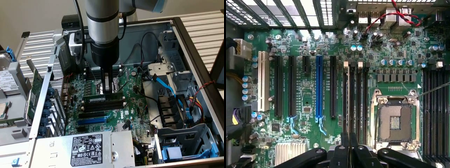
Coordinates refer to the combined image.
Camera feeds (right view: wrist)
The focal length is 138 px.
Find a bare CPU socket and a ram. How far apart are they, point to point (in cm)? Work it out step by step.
Bare CPU socket: at (394, 121), depth ≈ 21.1 cm
Ram: at (347, 101), depth ≈ 20.9 cm
Offset across the image ≈ 7.9 cm
Depth offset = 21.1 − 20.9 = 0.2 cm
Straight-line distance = √(offset across the image² + depth offset²) = √(7.9² + 0.2²) = 7.9 cm
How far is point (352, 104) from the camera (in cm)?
20.9
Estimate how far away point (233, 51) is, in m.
0.185
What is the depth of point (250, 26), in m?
0.201
